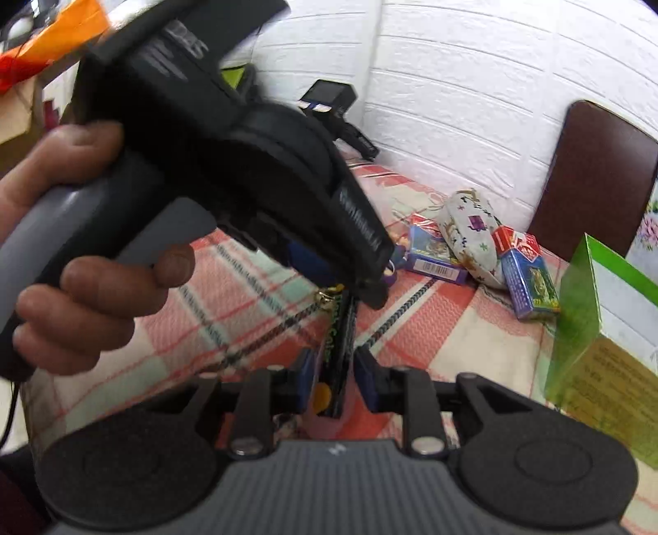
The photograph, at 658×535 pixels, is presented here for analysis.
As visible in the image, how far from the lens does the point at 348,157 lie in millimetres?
542

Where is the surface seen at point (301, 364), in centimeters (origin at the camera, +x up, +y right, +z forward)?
(-2.8, -1.3, 10.6)

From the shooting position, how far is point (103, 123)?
0.07m

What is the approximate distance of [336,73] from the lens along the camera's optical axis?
0.54m

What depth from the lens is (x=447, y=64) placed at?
399mm

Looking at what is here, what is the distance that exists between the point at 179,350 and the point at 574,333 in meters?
0.27

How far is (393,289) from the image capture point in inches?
9.84

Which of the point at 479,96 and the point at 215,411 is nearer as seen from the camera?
the point at 215,411

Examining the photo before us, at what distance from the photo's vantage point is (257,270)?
0.791ft

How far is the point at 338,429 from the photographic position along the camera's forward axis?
5.80 inches

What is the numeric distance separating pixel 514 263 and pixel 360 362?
0.20 m

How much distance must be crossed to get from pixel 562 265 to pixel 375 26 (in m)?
0.54

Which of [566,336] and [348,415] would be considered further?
[566,336]

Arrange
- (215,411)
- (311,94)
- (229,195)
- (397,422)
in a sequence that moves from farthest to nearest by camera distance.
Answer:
(311,94) > (397,422) > (229,195) > (215,411)

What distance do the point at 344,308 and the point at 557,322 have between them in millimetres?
223

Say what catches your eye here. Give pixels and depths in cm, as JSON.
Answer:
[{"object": "marker", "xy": [339, 354], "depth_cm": 13.4}]

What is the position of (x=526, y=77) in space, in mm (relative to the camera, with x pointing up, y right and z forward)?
(322, 292, 326)

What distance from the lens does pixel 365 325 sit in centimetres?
21.2
